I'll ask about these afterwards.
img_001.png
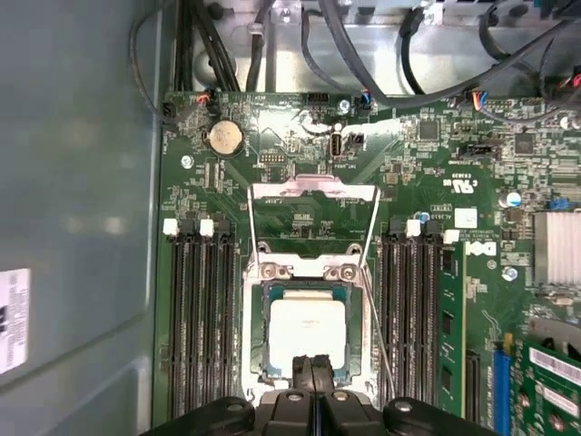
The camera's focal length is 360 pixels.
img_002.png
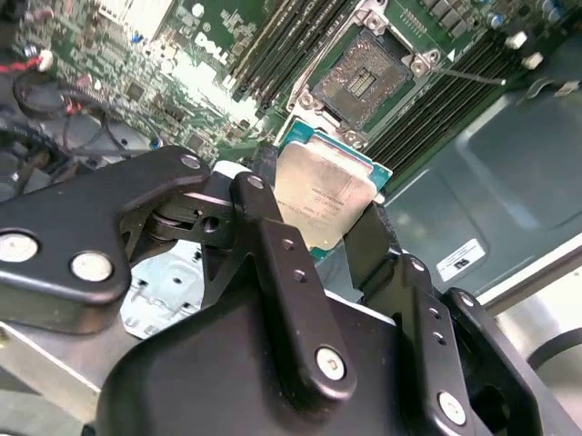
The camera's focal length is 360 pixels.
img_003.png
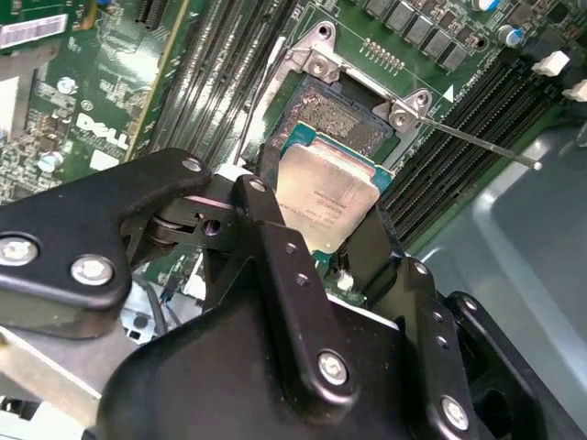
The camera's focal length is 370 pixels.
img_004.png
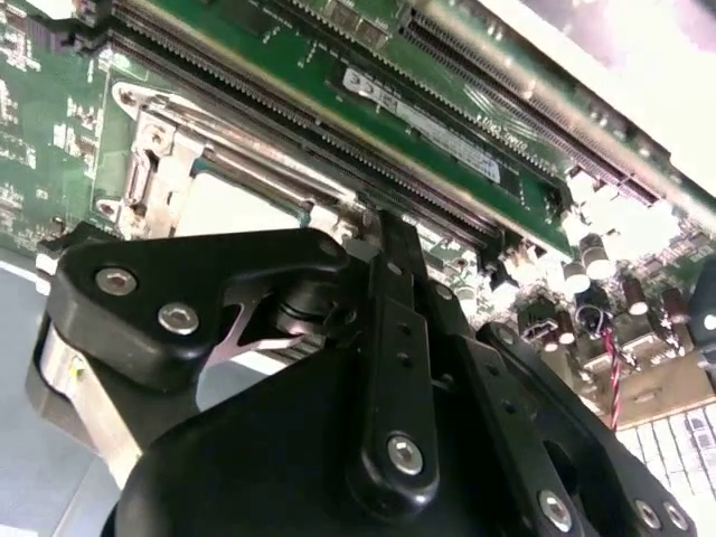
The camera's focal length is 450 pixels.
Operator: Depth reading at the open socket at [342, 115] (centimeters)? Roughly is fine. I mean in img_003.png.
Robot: 18 cm
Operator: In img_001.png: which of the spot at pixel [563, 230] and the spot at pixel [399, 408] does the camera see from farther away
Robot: the spot at pixel [563, 230]
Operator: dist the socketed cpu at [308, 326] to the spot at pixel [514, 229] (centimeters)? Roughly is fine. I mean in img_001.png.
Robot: 14 cm
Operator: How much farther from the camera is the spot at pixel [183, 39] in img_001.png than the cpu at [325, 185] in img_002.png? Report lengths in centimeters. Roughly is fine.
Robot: 9 cm
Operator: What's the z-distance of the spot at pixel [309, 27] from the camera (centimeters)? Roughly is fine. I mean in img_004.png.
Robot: 11 cm
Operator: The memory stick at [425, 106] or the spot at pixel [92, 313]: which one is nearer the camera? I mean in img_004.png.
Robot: the spot at pixel [92, 313]
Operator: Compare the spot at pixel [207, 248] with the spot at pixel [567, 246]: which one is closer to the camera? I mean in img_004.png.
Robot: the spot at pixel [207, 248]
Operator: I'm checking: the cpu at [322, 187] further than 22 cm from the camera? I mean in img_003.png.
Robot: no
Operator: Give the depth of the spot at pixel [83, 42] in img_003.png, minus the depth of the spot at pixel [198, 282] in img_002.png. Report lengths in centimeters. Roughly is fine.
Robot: -12 cm
